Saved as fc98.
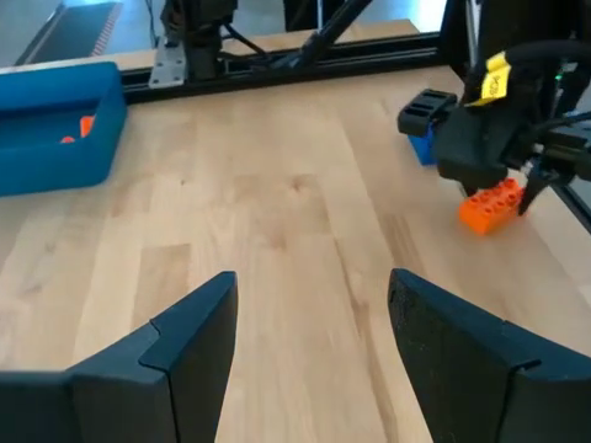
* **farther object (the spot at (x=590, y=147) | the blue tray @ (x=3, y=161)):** the blue tray @ (x=3, y=161)
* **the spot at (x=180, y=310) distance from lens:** 3.1 inches
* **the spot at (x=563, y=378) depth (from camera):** 2.2 inches
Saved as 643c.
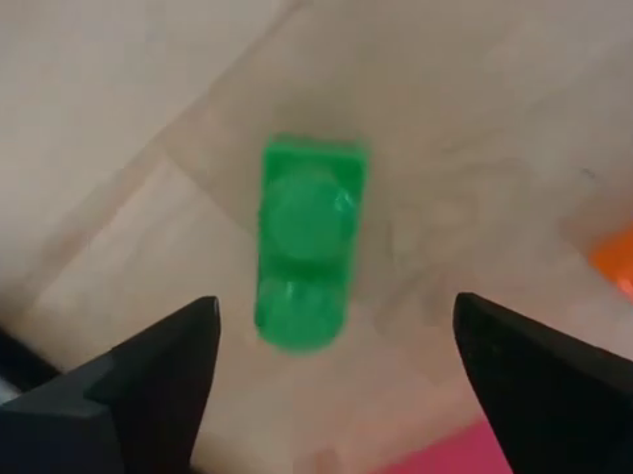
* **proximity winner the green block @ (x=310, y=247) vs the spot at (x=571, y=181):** the green block @ (x=310, y=247)
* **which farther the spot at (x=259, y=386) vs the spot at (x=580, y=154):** the spot at (x=259, y=386)
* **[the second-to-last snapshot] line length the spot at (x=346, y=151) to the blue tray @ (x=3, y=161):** 14.8 inches
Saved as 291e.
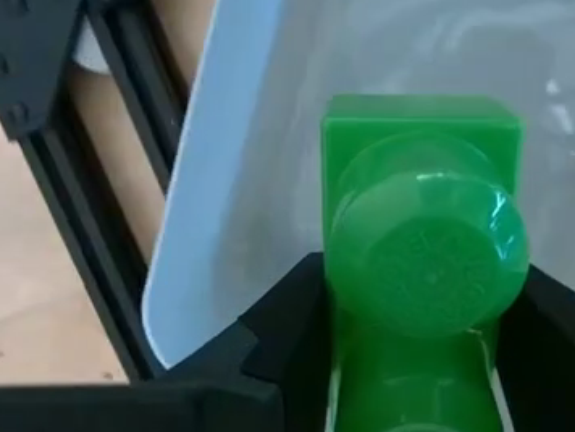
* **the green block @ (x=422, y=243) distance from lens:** 2.7 inches
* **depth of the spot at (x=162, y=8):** 9.1 inches
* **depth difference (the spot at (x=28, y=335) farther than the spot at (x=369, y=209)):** 8.7 inches
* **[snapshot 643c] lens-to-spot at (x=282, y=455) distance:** 7.8 inches
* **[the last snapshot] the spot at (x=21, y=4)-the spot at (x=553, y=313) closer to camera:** the spot at (x=553, y=313)
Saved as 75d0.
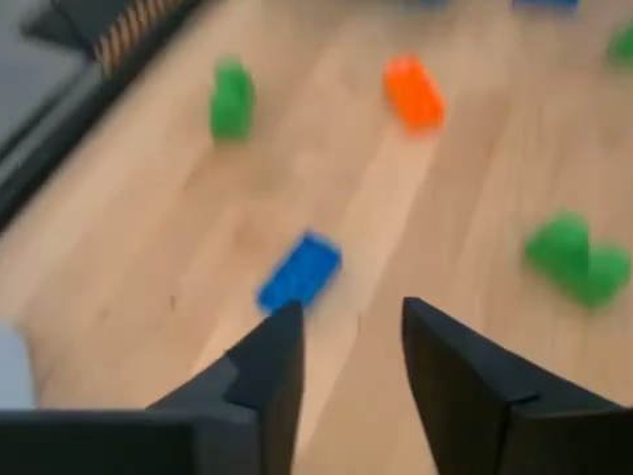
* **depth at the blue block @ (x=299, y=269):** 11.8 inches
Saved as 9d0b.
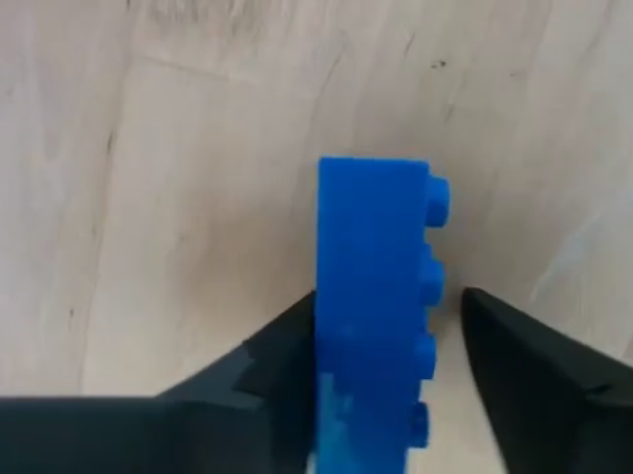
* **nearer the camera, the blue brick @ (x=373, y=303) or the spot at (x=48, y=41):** the blue brick @ (x=373, y=303)
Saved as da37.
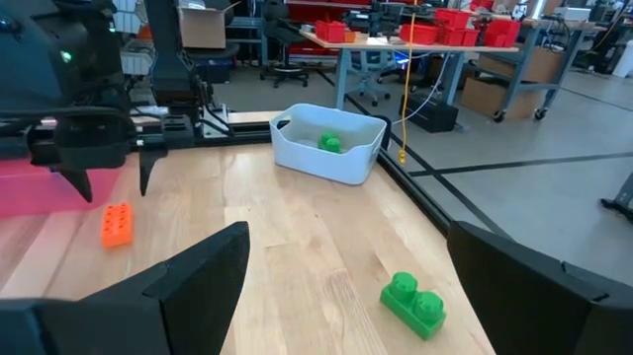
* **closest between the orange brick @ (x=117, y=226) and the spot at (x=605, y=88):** the orange brick @ (x=117, y=226)
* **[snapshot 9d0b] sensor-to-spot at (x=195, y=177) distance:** 4.2 inches
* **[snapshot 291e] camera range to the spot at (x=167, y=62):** 9.2 inches
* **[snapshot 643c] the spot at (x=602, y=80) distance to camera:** 5.0 inches
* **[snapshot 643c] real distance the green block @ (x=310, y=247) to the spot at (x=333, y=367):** 3.2 inches
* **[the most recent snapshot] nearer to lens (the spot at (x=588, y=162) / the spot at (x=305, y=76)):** the spot at (x=588, y=162)
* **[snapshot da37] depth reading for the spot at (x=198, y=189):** 20.3 inches
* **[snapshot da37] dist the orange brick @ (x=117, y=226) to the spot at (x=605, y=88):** 258.8 inches
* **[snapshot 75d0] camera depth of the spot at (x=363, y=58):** 16.5 inches
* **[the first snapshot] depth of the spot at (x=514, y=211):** 15.2 inches
